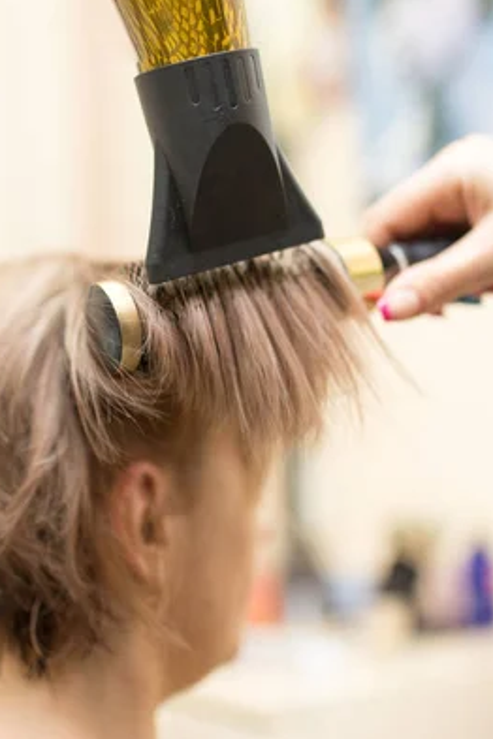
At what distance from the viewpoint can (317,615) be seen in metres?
2.11

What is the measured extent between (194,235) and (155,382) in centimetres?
13

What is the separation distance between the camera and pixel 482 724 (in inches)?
65.7

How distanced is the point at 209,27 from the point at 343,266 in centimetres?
23

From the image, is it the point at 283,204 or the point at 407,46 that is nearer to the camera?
the point at 283,204

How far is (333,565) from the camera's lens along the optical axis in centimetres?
225

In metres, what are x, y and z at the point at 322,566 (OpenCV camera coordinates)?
(0.14, 0.38, 2.26)

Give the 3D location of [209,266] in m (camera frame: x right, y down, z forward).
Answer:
(-0.02, -0.06, 0.62)

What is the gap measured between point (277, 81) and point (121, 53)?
0.33m

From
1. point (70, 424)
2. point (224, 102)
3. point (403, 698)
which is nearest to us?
point (224, 102)

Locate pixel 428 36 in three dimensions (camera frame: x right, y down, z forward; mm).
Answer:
(305, -558, 1944)

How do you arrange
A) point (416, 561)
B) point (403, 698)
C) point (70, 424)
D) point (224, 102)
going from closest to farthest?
1. point (224, 102)
2. point (70, 424)
3. point (403, 698)
4. point (416, 561)

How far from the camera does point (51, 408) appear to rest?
754 millimetres

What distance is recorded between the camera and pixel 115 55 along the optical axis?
2062 mm

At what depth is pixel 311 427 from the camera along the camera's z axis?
0.78 meters

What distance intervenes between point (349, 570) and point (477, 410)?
1.52 ft

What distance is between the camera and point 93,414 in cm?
75

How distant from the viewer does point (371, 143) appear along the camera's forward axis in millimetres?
2104

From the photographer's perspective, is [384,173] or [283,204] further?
[384,173]

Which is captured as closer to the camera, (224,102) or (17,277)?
(224,102)

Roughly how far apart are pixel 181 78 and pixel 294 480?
1.83m

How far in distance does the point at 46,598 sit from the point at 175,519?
0.34ft

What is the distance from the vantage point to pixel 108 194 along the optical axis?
2.09 m
